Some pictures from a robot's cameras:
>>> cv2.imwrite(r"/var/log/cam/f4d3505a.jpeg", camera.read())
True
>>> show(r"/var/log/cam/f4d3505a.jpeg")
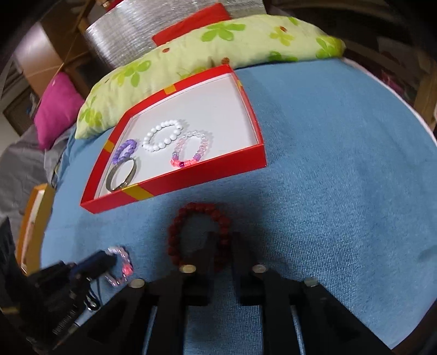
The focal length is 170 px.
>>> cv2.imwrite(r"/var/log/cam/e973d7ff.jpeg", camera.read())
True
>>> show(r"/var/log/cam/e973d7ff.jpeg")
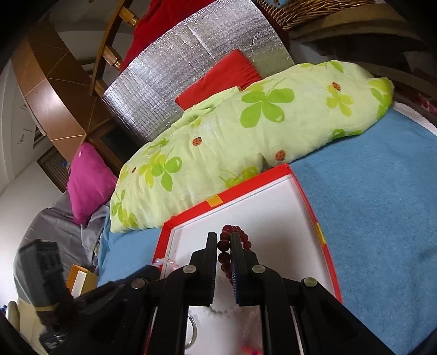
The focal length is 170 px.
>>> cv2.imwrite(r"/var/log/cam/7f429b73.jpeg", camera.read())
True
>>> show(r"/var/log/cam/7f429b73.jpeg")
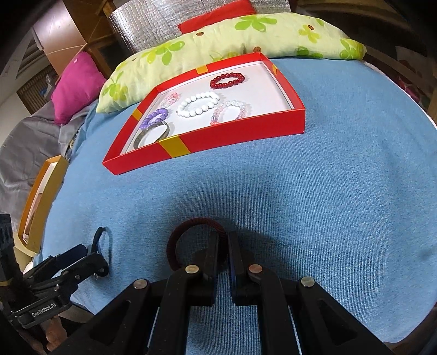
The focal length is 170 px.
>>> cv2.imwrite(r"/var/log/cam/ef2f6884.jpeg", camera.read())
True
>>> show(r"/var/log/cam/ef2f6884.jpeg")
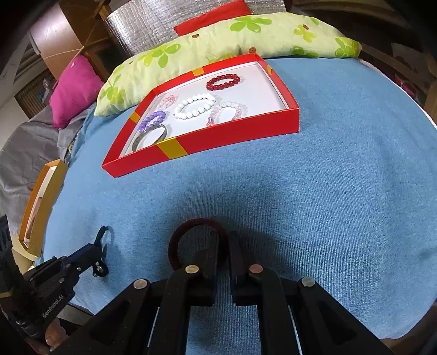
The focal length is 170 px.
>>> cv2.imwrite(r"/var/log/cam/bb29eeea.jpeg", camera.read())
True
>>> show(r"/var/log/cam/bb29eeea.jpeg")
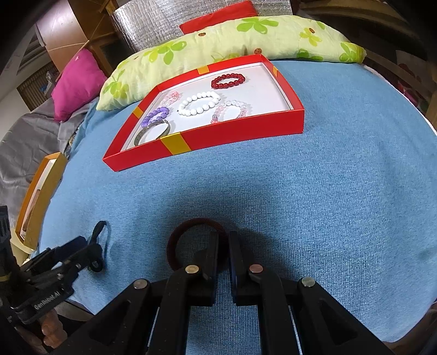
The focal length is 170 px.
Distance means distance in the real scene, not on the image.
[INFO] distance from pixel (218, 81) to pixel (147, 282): 32.5 cm
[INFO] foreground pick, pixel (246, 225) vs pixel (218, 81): Pixel (246, 225)
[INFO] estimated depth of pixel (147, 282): 6.5 cm
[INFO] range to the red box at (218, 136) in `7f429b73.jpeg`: 16.1 cm
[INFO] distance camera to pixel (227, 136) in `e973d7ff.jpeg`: 26.4 cm
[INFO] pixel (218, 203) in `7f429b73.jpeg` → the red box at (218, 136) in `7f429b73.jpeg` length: 6.8 cm
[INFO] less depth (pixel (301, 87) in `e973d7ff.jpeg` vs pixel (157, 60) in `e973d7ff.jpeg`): Pixel (301, 87) in `e973d7ff.jpeg`
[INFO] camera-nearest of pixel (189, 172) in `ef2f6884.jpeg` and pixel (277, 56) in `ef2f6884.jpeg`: Pixel (189, 172) in `ef2f6884.jpeg`
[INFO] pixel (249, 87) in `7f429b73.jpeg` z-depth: 22.4 cm
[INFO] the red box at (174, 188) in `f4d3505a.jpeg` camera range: 17.0 cm
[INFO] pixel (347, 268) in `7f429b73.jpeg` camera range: 8.3 cm
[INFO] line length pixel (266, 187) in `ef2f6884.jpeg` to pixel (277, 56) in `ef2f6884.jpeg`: 37.2 cm
